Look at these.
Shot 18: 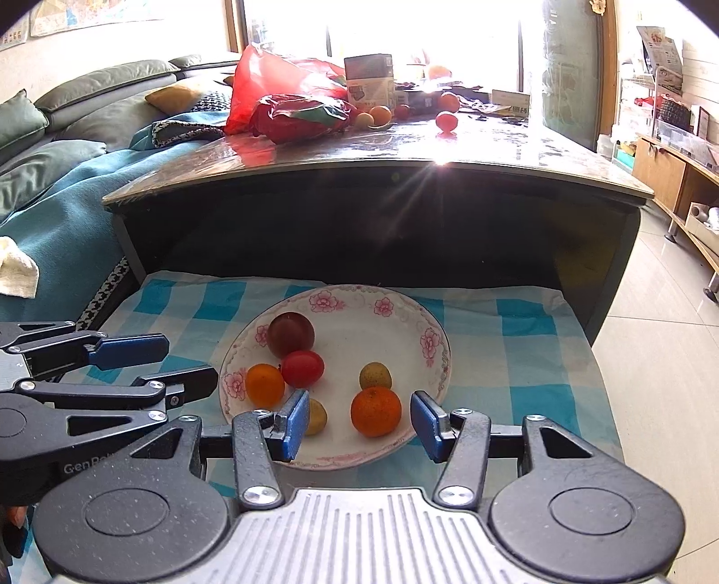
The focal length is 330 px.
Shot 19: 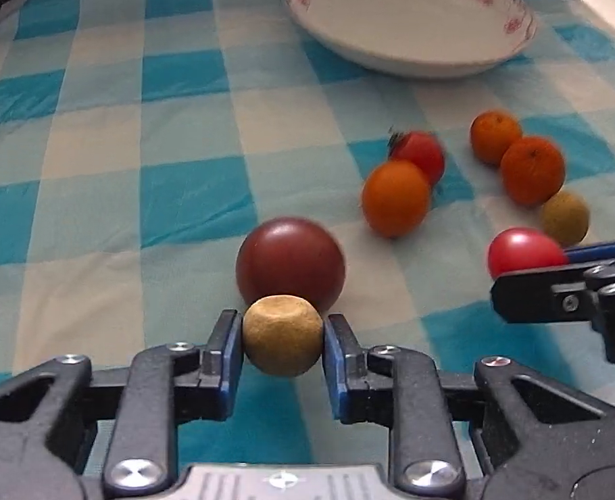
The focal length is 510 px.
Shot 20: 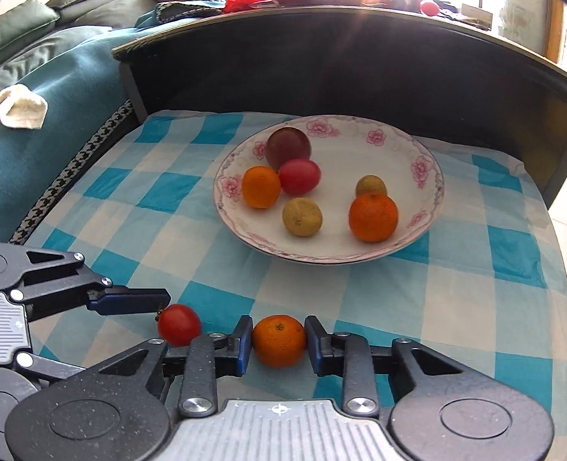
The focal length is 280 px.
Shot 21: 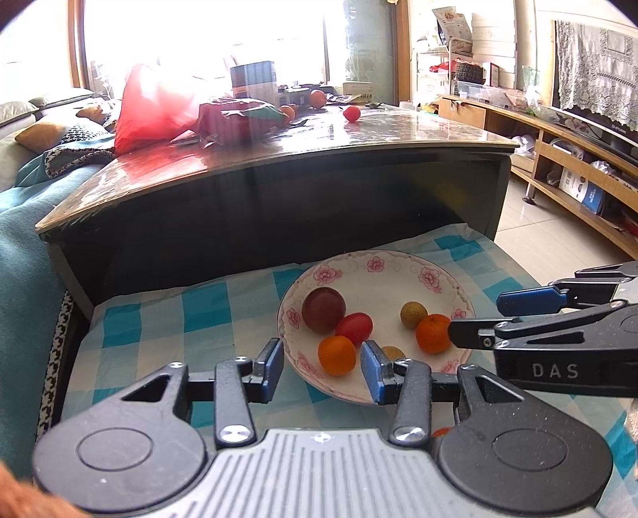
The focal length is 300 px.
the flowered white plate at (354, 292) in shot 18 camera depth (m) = 0.316
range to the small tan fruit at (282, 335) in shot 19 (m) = 0.137
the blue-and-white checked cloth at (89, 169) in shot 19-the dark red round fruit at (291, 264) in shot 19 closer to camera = dark red round fruit
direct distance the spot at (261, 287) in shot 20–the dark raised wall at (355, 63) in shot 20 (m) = 0.243
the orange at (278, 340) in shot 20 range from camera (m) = 0.122
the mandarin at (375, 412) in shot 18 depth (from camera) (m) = 0.214
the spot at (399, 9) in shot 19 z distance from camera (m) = 0.354
